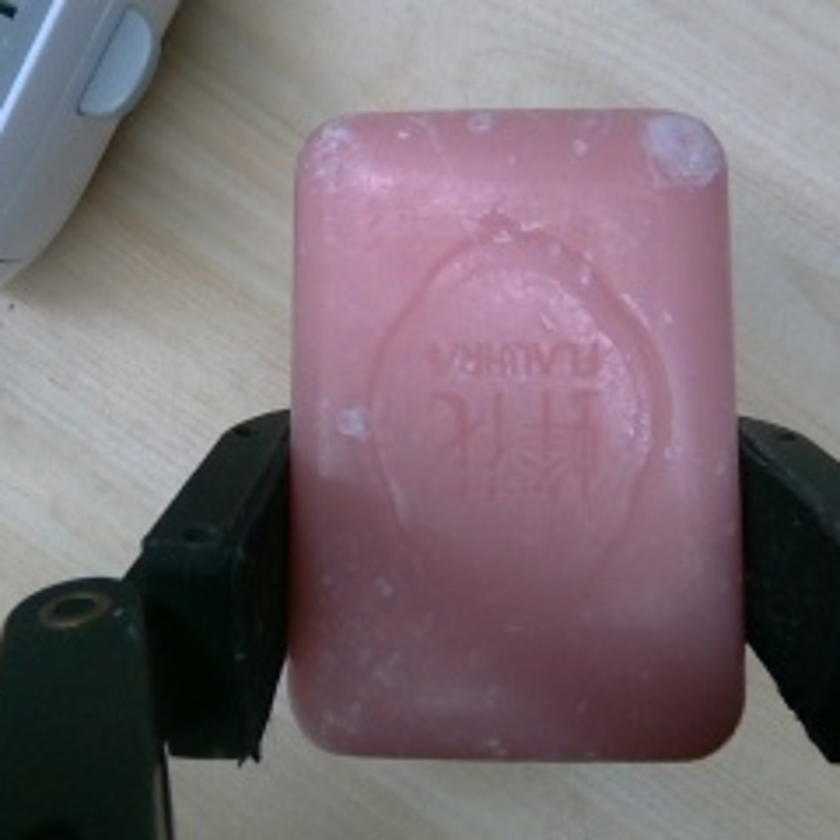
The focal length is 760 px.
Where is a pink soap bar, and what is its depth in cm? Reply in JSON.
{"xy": [519, 631], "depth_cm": 8.4}
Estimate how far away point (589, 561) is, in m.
0.084
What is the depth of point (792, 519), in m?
0.079
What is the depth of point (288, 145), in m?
0.173
